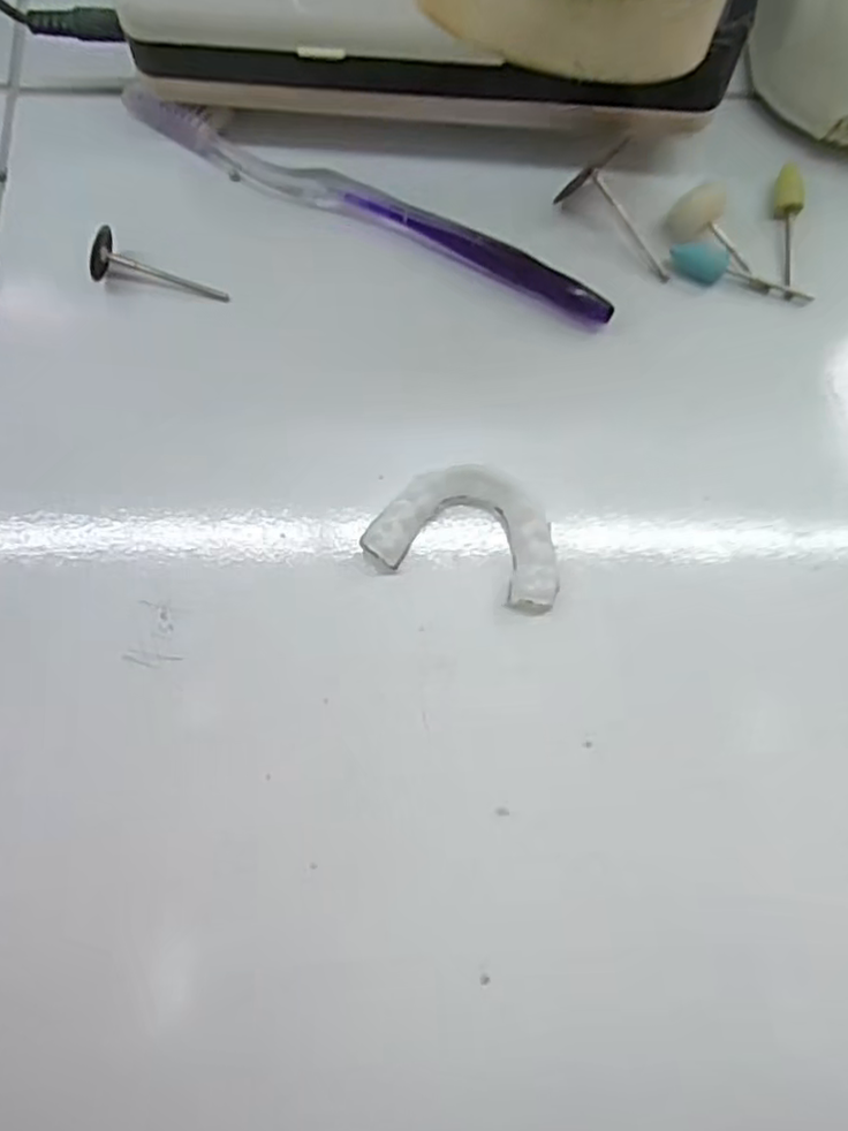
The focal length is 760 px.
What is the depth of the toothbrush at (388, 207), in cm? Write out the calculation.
Edges: (126, 105), (613, 315)
Actual size across the view ≈ 18.5 cm
Apparent size = √((613 − 126)² + (315 − 105)²) = 530 px
Depth = focal length × actual size / apparent size = 760 × 18.5 / 530 = 26.5 cm
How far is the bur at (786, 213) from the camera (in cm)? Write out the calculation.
Edges: (793, 163), (785, 286)
Actual size across the view ≈ 4.3 cm
Apparent size = √((793 − 785)² + (286 − 163)²) = 123 px
Depth = focal length × actual size / apparent size = 760 × 4.3 / 123 = 26.6 cm
